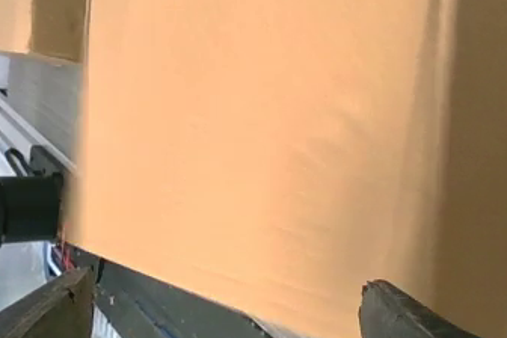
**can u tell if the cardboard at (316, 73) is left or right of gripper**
right

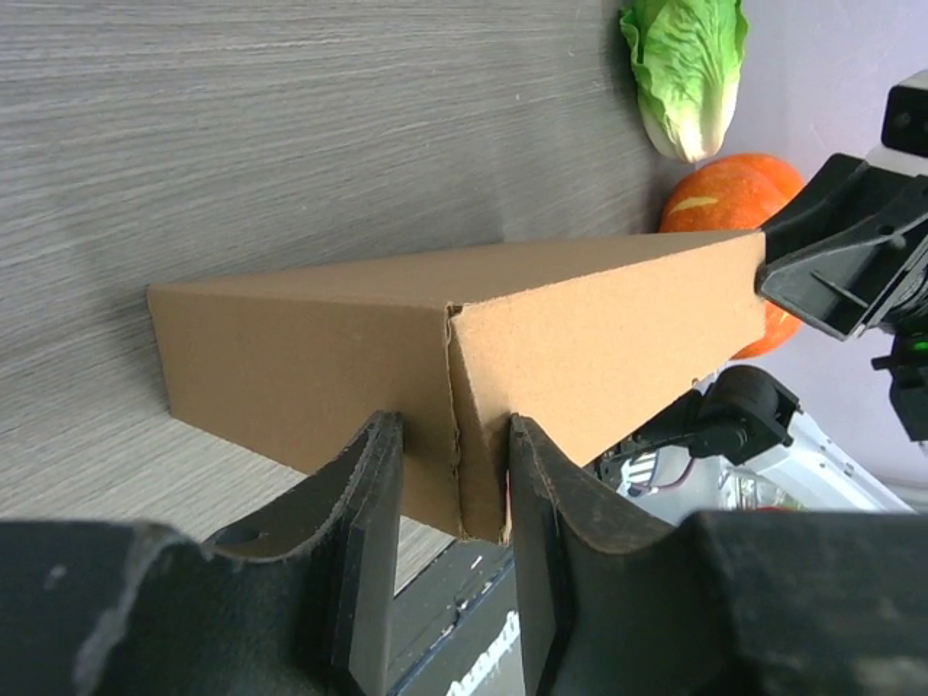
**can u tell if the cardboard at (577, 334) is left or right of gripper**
right

